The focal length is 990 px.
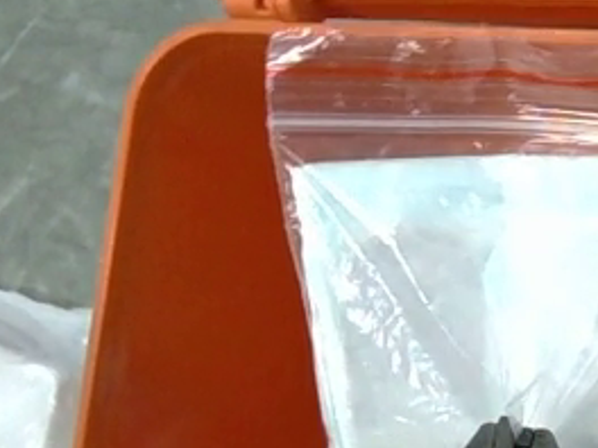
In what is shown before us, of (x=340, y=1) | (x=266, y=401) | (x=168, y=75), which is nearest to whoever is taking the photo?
(x=340, y=1)

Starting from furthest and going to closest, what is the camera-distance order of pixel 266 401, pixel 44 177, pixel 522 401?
pixel 44 177 → pixel 266 401 → pixel 522 401

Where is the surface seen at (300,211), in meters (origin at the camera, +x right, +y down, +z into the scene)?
(0.001, -0.002, 0.161)

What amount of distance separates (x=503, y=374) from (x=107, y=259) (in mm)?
135

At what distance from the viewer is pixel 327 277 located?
16.1cm

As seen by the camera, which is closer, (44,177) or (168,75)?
(168,75)

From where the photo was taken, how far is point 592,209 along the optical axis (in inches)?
5.76

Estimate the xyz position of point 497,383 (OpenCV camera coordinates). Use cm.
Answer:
(3.1, 2.5, 15.3)

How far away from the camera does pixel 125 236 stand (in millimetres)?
266

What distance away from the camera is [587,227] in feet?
0.481

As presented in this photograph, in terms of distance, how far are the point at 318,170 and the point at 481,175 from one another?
2.6 centimetres

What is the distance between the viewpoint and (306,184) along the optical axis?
16.1cm

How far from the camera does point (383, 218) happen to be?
15.7 cm

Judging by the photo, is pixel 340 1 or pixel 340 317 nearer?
pixel 340 317

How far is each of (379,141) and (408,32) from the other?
1.8cm

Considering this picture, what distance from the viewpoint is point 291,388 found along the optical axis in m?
0.330

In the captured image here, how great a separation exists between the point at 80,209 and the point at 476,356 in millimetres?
304

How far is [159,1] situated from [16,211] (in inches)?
4.16

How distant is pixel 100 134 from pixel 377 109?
0.954 feet

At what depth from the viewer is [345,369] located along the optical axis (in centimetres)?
16.1

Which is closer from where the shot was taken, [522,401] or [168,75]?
[522,401]

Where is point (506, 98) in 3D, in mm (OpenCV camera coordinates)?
(33, -20, 155)

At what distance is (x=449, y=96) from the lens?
157mm
